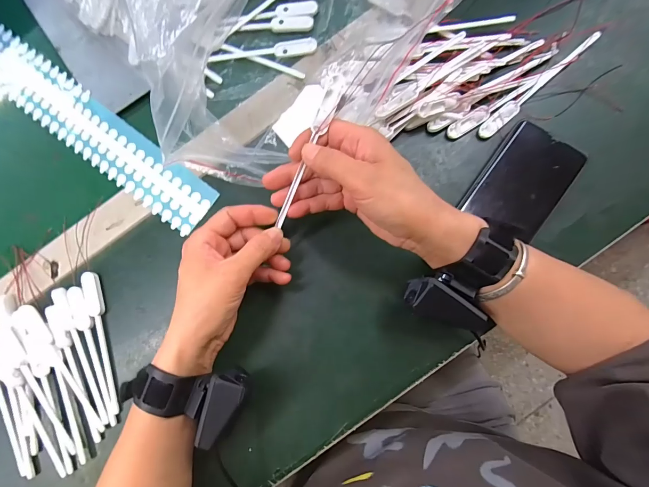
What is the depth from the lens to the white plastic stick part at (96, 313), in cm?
32.9
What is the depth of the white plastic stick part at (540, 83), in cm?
31.9
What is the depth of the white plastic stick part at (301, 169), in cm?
26.8
